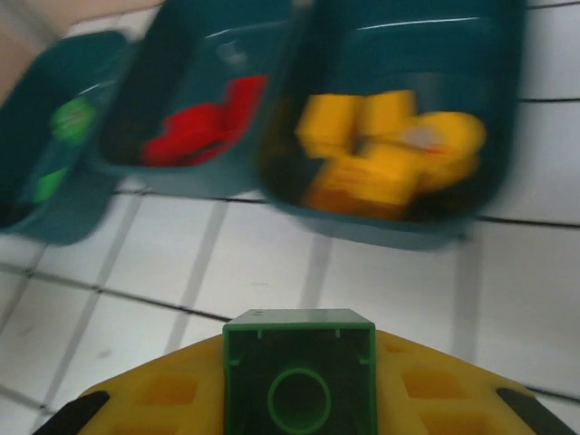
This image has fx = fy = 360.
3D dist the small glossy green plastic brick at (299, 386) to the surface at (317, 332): 1.2 cm
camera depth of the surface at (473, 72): 28.4 cm
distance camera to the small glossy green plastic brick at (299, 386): 7.8 cm
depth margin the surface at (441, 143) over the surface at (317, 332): 15.2 cm
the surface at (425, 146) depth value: 23.6 cm
